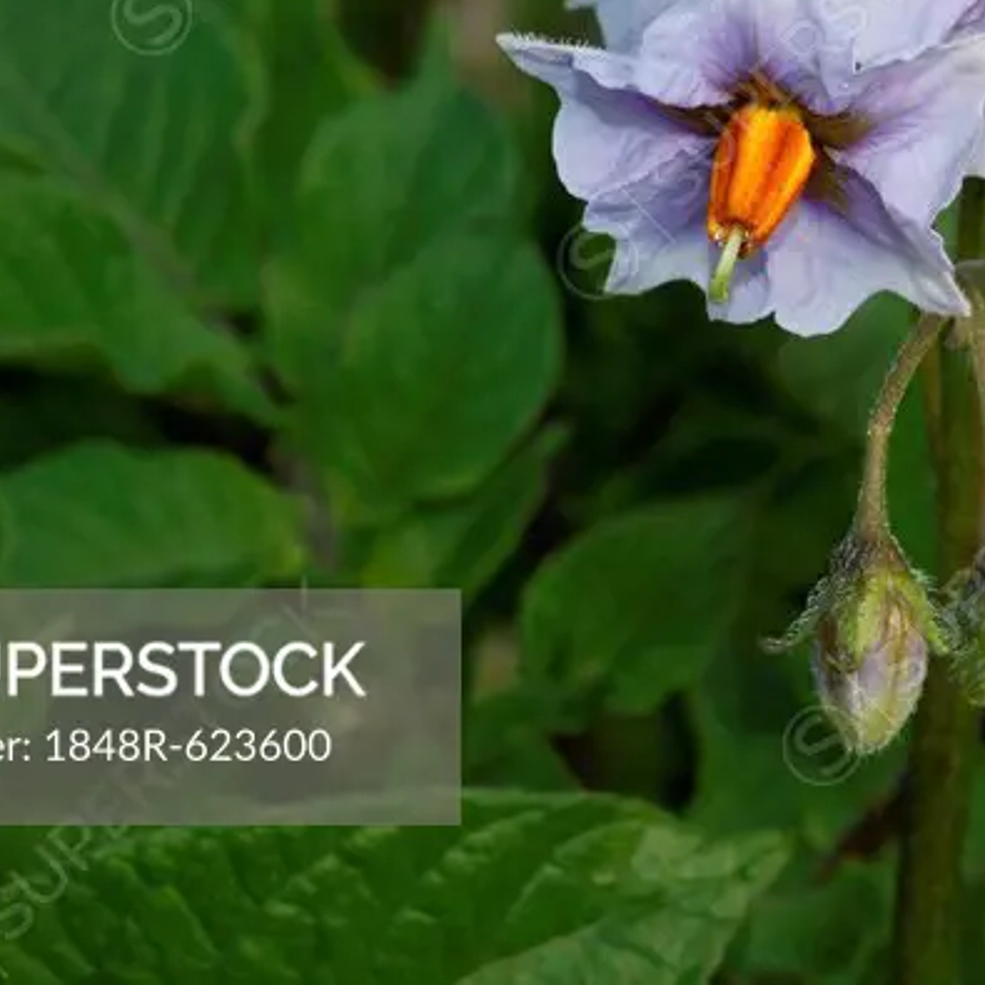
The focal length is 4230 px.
Depth reading at the thick stem seen at (946, 694)? Give it in cm. Approximately 24.7 cm.
Depth reading at the serrated leaf seen at (402, 901)? Give it in cm. Approximately 23.2 cm.
Depth reading at pixel (235, 193)? Give it in cm. Approximately 29.8 cm.
Depth reading at pixel (669, 549)? Give it in cm. Approximately 27.2 cm.
Depth reading at pixel (105, 268)? Give it in cm. Approximately 27.7 cm.
Depth reading at pixel (320, 365)? Give it in cm. Approximately 28.2 cm.
What's the 3D distance the thick stem seen at (946, 694) to the serrated leaf seen at (402, 901)? Give it in cm. Approximately 3.5 cm.
